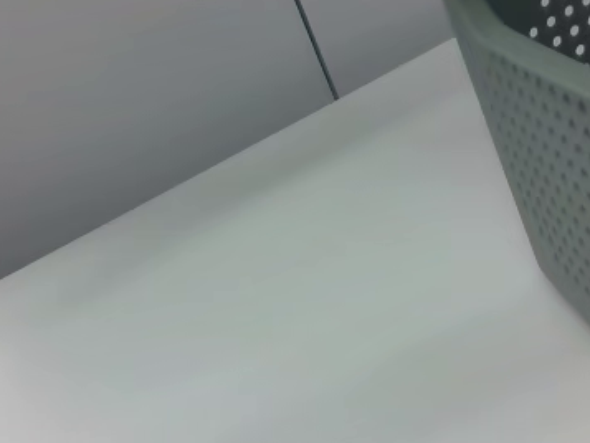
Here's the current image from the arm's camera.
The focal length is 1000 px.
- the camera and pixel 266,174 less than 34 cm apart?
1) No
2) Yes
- 1
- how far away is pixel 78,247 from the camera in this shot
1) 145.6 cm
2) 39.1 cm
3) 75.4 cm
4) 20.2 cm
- 3
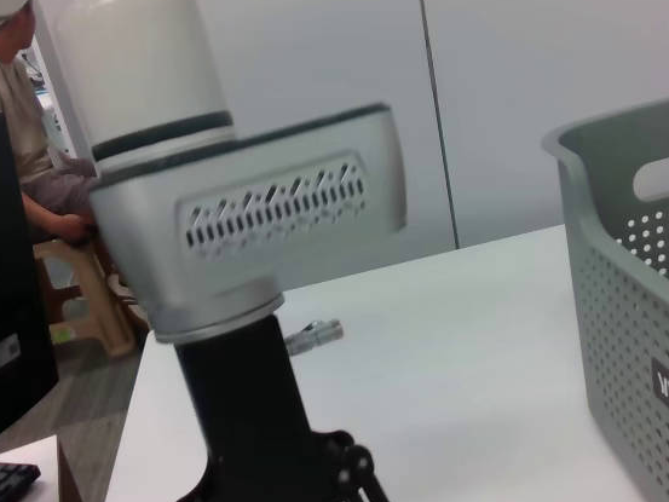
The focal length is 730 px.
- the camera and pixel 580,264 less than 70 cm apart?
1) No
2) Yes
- 2
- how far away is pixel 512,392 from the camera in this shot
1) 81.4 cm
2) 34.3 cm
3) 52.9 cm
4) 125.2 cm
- 3
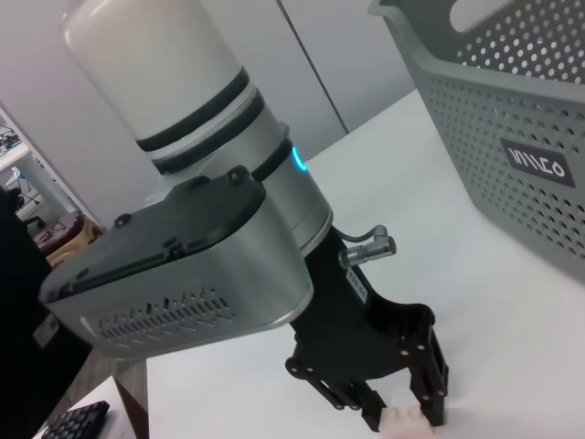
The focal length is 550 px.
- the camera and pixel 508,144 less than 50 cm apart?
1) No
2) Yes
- 2
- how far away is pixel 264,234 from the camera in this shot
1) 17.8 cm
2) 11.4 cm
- 1
